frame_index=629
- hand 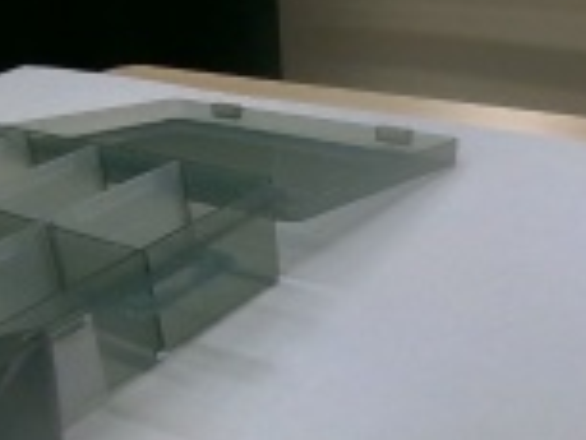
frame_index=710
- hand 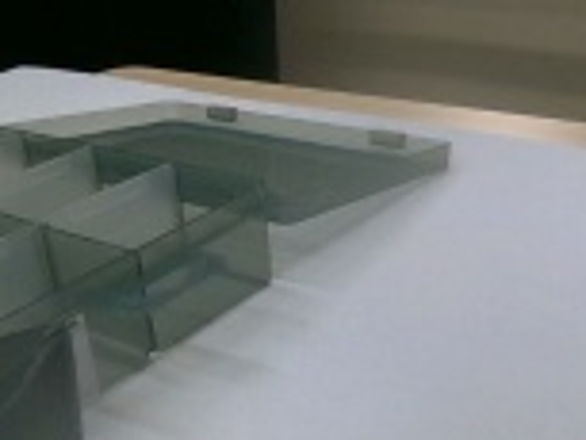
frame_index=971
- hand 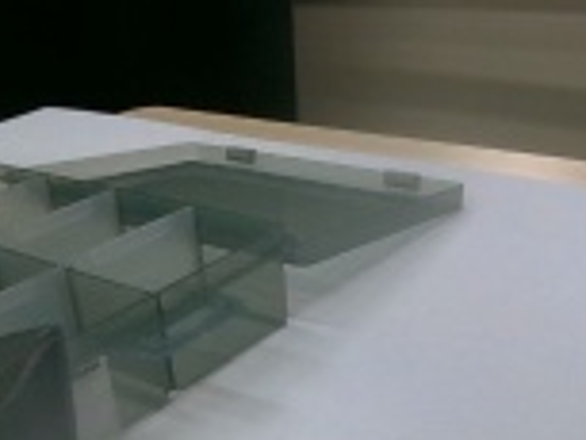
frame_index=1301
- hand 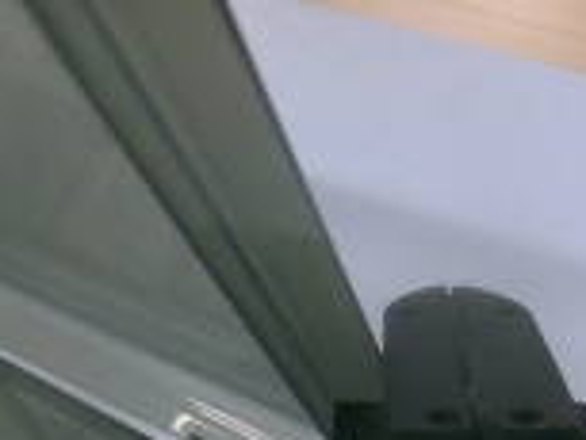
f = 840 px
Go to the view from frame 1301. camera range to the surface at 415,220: 24.7 cm
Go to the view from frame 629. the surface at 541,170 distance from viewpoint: 39.3 cm
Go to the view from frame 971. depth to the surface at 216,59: 133.7 cm
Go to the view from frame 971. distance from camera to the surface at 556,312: 31.2 cm
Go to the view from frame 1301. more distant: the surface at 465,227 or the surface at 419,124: The surface at 419,124
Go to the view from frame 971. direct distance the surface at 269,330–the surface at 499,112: 138.4 cm
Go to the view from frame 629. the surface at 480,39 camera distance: 159.1 cm
